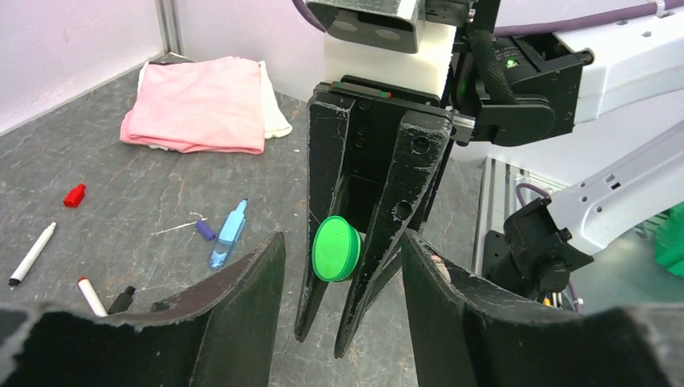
Operator: Work out how far the spot at pixel [208, 94] is from the spot at pixel [98, 289]. In meters, please.
Robot: Best guess: 0.357 metres.
Operator: Depth to the spot at pixel [300, 165], please. In meters, please.
Robot: 0.584 metres from the camera.
Operator: Please compute the straight-line distance between the spot at pixel [553, 230] and the spot at pixel [373, 97]. In meters, please.
Robot: 0.313 metres or so.
